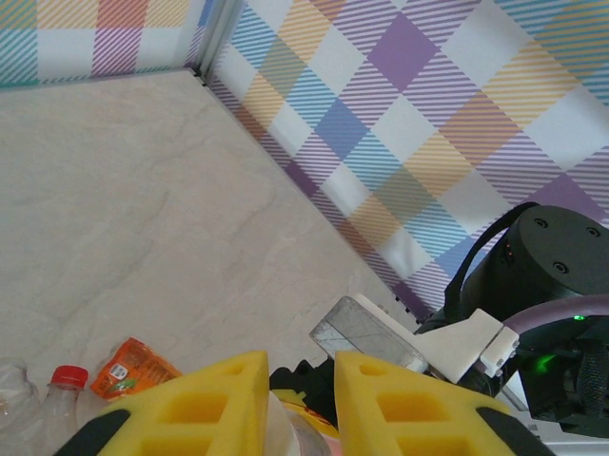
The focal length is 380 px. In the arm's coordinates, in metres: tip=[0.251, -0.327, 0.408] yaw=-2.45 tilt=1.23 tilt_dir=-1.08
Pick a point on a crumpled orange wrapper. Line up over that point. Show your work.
Crumpled orange wrapper: pixel (133, 369)
Spot straight below the gripper: below the image
Offset right in the image ≈ -0.005 m
Offset up in the image ≈ 0.105 m
Image right, in the arm's axes = (cos(yaw), sin(yaw)) = (cos(-2.45), sin(-2.45)) = (-0.770, -0.638)
Image up, in the arm's axes = (-sin(yaw), cos(yaw)) = (0.638, -0.770)
Move = offset right × image right + offset up × image up = -0.005 × (-0.770, -0.638) + 0.105 × (0.638, -0.770) = (0.071, -0.078) m
Goal = tip + move = (0.251, -0.327) + (0.071, -0.078) = (0.322, -0.405) m
Length of the move = √(0.071² + (-0.078)²) = 0.105 m
Already lined up (within 0.02 m)? 0.105 ≥ 0.02, so no
